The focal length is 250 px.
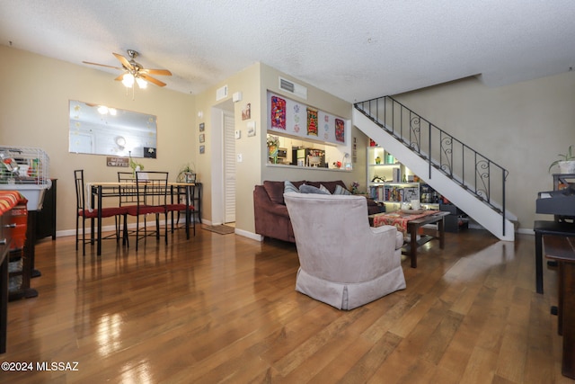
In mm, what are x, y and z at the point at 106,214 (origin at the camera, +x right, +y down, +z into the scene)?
(-2352, 292, 3199)

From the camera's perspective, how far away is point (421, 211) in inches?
133

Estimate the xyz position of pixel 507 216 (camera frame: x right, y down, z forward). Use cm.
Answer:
(422, 47, 473)

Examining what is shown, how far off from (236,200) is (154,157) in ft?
6.99

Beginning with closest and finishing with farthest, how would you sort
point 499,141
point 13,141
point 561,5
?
point 561,5 → point 13,141 → point 499,141

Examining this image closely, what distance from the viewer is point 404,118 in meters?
6.07

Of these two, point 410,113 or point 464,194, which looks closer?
point 464,194

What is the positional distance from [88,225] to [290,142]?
4412mm

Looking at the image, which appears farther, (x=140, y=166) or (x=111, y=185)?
(x=140, y=166)

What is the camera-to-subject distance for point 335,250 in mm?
1772

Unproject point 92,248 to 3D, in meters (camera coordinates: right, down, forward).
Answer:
(-2.70, 0.78, 3.41)

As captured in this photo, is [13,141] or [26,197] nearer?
[26,197]

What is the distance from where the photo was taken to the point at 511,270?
2.64 meters

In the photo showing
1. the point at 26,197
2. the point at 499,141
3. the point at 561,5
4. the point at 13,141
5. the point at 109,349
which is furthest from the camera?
the point at 499,141

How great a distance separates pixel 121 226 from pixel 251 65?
3913mm

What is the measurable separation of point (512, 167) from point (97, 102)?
792 centimetres

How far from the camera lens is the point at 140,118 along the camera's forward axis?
16.0 feet

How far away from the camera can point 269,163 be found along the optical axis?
13.7ft

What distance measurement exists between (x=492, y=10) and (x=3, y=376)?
16.3ft

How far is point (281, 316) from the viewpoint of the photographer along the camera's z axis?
1.73m

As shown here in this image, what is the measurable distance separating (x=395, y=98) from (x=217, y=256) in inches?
225

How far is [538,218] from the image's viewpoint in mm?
4582

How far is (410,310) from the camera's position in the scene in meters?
1.80
